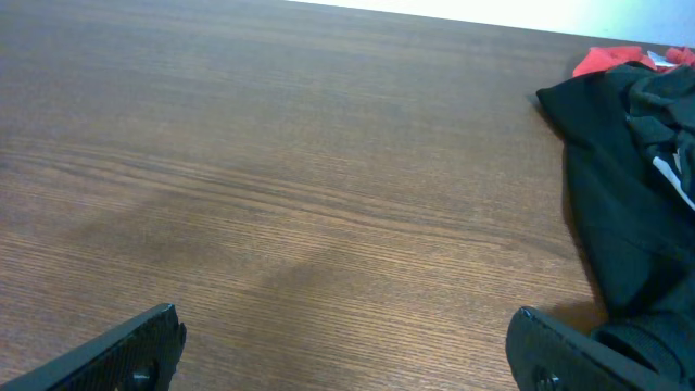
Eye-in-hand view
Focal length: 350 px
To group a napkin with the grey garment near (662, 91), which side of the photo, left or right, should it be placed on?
right

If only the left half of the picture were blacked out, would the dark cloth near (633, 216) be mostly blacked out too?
no

